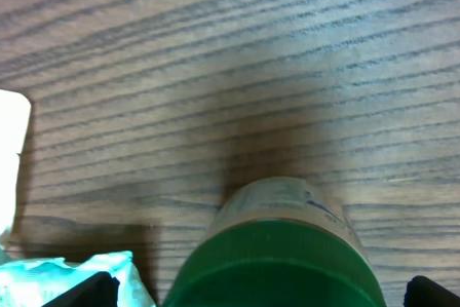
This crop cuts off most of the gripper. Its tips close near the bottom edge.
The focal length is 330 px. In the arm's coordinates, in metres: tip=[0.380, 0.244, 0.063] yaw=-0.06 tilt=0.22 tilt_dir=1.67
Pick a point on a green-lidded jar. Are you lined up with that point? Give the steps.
Green-lidded jar: at (276, 295)
Going straight down, the gripper lands at: (275, 212)
Gap right in the picture ≈ 0.002 m
Gap up in the picture ≈ 0.014 m, ignoring height (the point only appears below the landing spot because of the viewpoint)
Picture right, in the arm's axes = (cos(yaw), sin(yaw)) = (cos(-0.06), sin(-0.06)) = (0.998, -0.060)
Picture up, in the arm's axes = (-sin(yaw), cos(yaw)) = (0.060, 0.998)
Move = gap right * picture right + gap up * picture up = 0.002 * (0.998, -0.060) + 0.014 * (0.060, 0.998) = (0.003, 0.014) m
New position = tip + move = (0.380, 0.244) + (0.003, 0.014) = (0.383, 0.258) m
Distance to move = sqrt(0.003^2 + 0.014^2) = 0.014 m
Lined up (within 0.02 m)? 0.014 < 0.02, so yes
